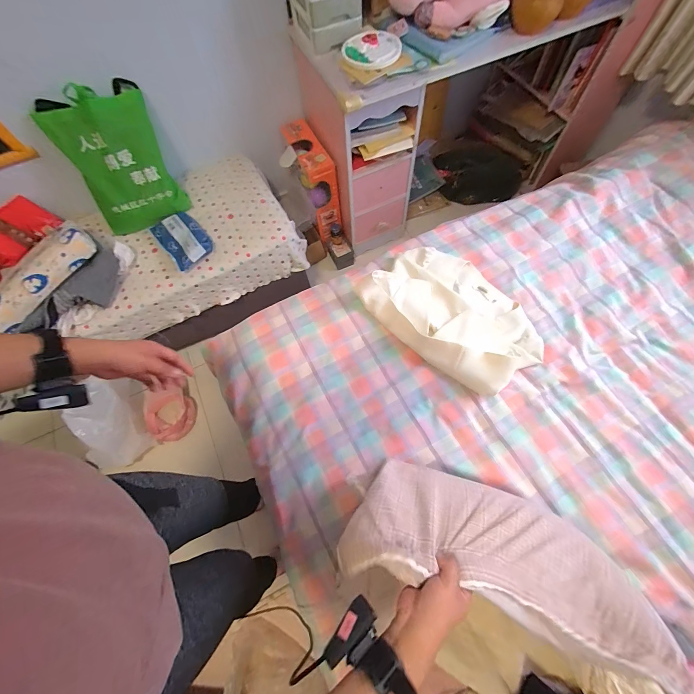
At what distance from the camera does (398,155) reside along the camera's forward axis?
3.710 feet

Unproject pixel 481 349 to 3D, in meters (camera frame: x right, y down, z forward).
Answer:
(0.323, 0.005, 0.752)

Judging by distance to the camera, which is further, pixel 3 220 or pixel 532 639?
pixel 3 220

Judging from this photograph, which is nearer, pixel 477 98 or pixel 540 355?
pixel 540 355

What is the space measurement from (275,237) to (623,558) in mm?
1234

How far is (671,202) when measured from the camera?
0.953 metres

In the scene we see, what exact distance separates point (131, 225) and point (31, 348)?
3.438ft

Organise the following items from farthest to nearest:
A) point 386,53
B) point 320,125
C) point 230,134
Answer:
1. point 230,134
2. point 320,125
3. point 386,53

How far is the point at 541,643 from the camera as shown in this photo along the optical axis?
1.822 feet

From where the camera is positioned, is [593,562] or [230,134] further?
[230,134]

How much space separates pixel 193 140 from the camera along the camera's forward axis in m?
1.381

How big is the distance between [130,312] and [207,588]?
2.871 ft

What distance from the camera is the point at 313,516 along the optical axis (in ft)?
2.306

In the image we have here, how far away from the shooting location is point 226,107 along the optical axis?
4.189 ft

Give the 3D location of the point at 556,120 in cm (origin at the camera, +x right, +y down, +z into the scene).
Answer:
(87.1, -94.6, 130.8)

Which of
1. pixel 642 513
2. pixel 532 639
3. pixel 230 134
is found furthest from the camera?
pixel 230 134

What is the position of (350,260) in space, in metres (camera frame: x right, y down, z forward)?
(0.016, -0.417, 1.506)

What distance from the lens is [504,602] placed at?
41.7cm

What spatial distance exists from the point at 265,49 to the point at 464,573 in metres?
1.500

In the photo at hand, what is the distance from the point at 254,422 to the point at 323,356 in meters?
0.240

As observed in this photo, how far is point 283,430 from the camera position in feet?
2.491

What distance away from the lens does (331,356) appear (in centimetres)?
81.2

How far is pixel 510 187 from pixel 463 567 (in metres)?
1.684
